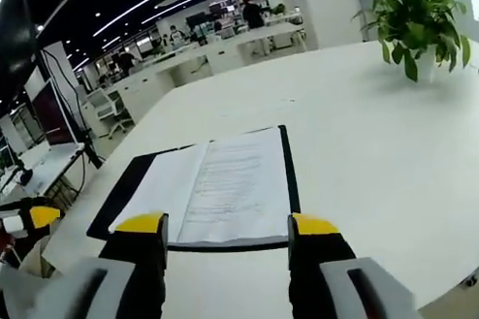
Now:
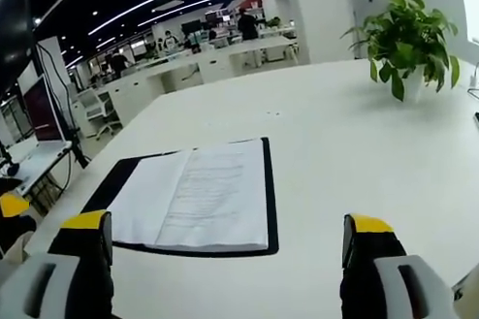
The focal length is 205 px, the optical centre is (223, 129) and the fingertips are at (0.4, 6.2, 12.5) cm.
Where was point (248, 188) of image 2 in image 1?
[269, 179]
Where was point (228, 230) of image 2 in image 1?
[252, 223]
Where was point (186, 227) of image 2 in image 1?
[208, 222]
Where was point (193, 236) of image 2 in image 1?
[216, 231]
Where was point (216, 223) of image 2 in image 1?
[239, 216]
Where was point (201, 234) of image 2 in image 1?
[224, 228]
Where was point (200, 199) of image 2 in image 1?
[220, 192]
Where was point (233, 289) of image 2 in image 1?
[260, 283]
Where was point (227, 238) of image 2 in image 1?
[252, 231]
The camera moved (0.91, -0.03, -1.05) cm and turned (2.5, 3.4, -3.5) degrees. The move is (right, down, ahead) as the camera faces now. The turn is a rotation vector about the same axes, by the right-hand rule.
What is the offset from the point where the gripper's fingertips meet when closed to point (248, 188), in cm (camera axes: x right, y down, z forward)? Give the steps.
Same point in image 1: (269, 179)
Lens distortion: small
Corrected for the turn = (269, 179) rotated by (-2.5, -3.4, 3.5) degrees = (253, 190)
Parallax in x = 253 - 248 = 5 px, too small to triangulate
Depth ≈ 36.5 cm
Right of the camera ≈ 4.7 cm
Down from the camera ≈ 10.9 cm
Offset = (right, down, depth) - fingertips = (4.7, 10.9, 36.5) - (0.4, 6.2, 12.5) = (4.3, 4.7, 24.0) cm
Between the fingers? no
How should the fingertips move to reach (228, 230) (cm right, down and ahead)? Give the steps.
Same point in image 1: (252, 223)
Lens distortion: small
Corrected for the turn = (252, 223) rotated by (-2.5, -3.4, 3.5) degrees = (234, 235)
Parallax in x = 234 - 228 = 6 px, too small to triangulate
Depth ≈ 29.2 cm
Right of the camera ≈ 0.8 cm
Down from the camera ≈ 15.7 cm
Offset = (right, down, depth) - fingertips = (0.8, 15.7, 29.2) - (0.4, 6.2, 12.5) = (0.4, 9.5, 16.7) cm
Between the fingers? no
